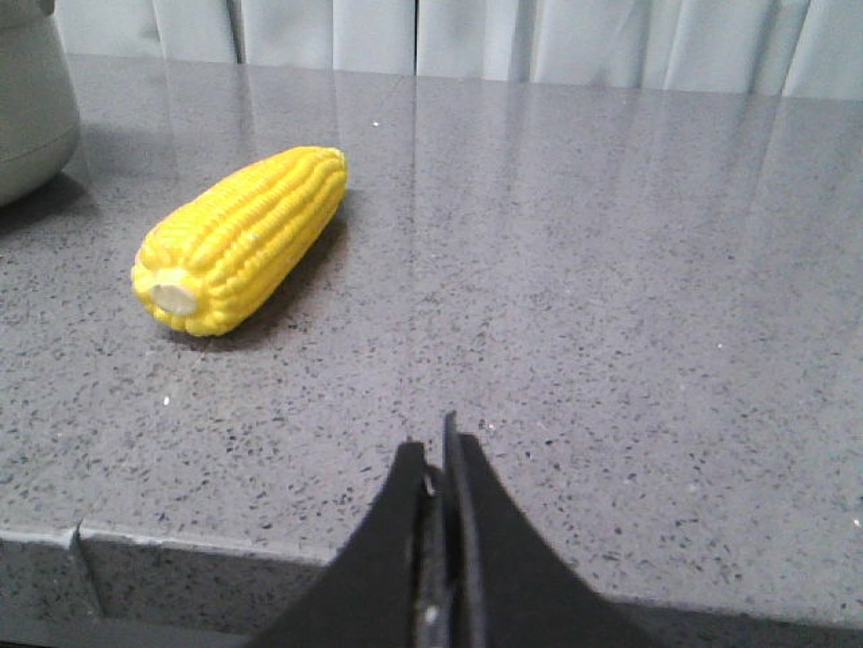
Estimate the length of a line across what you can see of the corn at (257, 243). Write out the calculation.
Actual size ≈ 5.0 cm
Edges: (205, 191), (287, 274)
Apparent size = sqrt((287 - 205)^2 + (274 - 191)^2) = 117 px
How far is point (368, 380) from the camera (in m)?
0.252
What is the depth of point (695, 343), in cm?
28.2
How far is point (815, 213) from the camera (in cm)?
41.3
